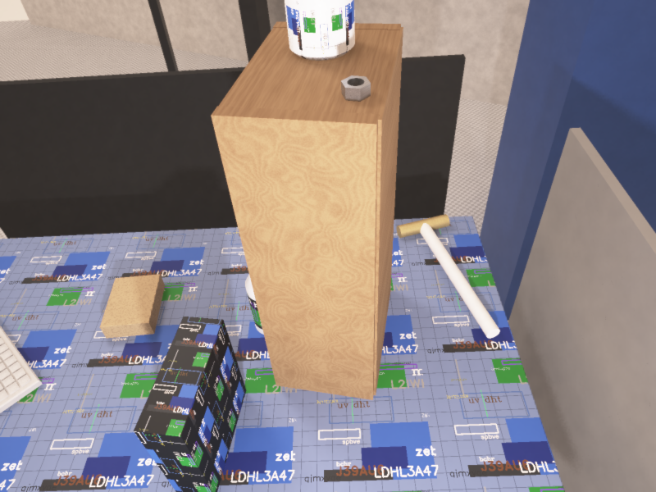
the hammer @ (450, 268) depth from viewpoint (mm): 959
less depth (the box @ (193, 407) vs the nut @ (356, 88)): nut
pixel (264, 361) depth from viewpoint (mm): 861
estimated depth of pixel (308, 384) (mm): 804
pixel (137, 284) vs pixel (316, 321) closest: pixel (316, 321)
